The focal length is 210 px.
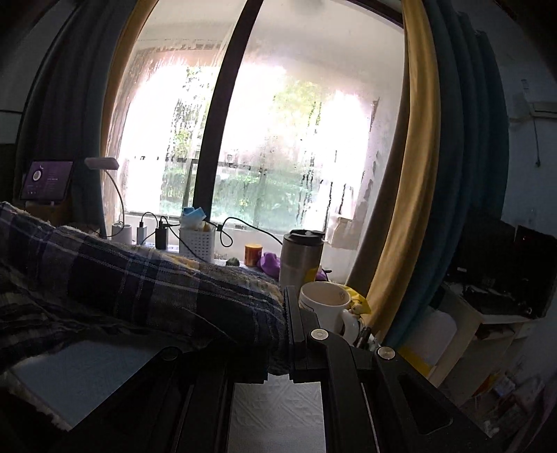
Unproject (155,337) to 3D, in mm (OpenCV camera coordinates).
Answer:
(-46, 38, 68)

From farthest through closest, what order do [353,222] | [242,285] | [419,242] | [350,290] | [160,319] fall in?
[353,222], [419,242], [350,290], [242,285], [160,319]

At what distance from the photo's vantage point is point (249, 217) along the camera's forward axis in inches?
28.04

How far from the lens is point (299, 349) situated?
6.9cm

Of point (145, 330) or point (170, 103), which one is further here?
point (170, 103)

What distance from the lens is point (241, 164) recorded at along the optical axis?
660 millimetres

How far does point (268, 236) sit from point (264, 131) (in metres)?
0.354

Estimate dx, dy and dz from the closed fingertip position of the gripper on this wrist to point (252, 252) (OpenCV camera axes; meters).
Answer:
(-0.072, 0.005, 0.525)

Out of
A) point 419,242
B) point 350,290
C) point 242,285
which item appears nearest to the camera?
point 242,285

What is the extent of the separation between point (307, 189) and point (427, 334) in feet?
2.442

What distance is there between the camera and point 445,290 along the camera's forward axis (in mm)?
700

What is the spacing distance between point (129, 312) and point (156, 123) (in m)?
0.781

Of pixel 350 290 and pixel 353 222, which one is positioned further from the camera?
pixel 353 222

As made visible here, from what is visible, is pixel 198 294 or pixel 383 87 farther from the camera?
pixel 383 87

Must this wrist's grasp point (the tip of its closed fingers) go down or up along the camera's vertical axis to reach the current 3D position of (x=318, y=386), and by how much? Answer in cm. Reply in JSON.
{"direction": "down", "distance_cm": 17.3}

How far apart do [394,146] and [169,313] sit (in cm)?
77.0

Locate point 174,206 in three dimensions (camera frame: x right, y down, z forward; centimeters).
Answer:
(-35.2, -11.3, 69.1)

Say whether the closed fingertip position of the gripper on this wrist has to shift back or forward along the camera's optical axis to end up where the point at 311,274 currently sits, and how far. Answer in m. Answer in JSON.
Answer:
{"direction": "forward", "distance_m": 0.316}

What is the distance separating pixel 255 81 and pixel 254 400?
82.6 cm

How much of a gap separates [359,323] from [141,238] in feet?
2.159

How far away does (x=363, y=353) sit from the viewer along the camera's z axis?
0.223 ft

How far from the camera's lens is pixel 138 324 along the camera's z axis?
0.065 meters

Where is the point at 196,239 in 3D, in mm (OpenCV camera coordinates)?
(-211, 2, 550)

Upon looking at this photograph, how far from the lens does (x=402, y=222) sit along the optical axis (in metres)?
0.556

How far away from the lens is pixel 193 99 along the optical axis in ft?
1.960

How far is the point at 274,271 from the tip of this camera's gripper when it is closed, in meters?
0.426

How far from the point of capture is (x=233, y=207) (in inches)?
27.39
